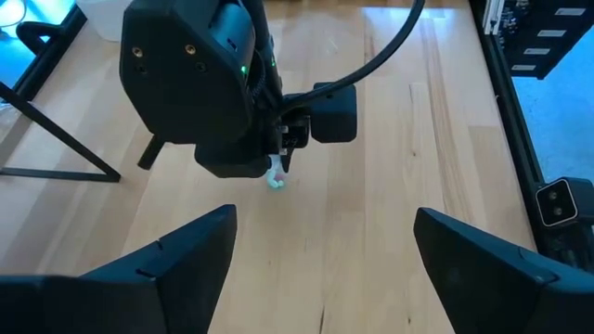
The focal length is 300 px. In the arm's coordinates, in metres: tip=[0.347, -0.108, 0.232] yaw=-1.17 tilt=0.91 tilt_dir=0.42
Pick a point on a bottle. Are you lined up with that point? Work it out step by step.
Bottle: at (277, 178)
Spot straight below the gripper: (315, 310)
Error right in the picture ≈ -0.045 m
Error up in the picture ≈ 0.153 m
Picture right, in the arm's axes = (cos(yaw), sin(yaw)) = (cos(-1.17), sin(-1.17)) = (0.390, -0.921)
Picture up, in the arm's axes = (-sin(yaw), cos(yaw)) = (0.921, 0.390)
Move = error right * picture right + error up * picture up = -0.045 * (0.390, -0.921) + 0.153 * (0.921, 0.390) = (0.123, 0.101) m
New position = tip + move = (0.347, -0.108) + (0.123, 0.101) = (0.470, -0.007) m
Length of the move = sqrt(0.123^2 + 0.101^2) = 0.159 m
Lined up (within 0.02 m)? 0.159 >= 0.02, so no
